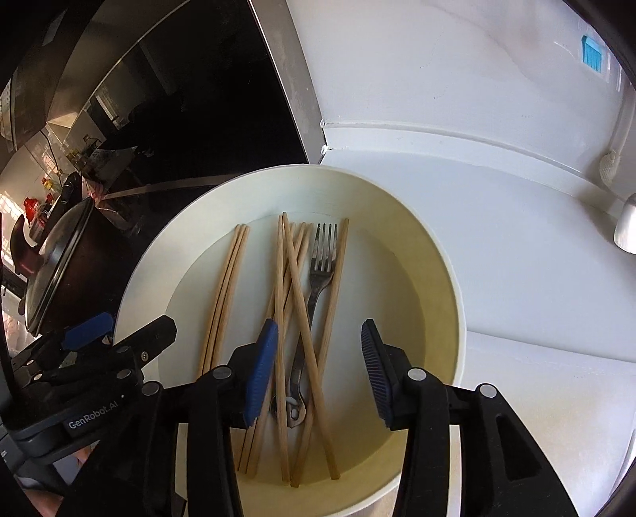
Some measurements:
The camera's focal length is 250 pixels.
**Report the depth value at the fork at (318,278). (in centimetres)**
Looks like 20.7 cm.

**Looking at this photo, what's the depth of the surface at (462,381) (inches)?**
Depth: 6.0 in.

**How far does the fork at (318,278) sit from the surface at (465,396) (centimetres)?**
Best guess: 15.4 cm.

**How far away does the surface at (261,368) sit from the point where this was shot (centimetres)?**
Its depth is about 8.5 cm.

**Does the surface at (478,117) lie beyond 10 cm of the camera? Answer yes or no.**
Yes.

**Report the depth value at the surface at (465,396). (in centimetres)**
About 6.8 cm.

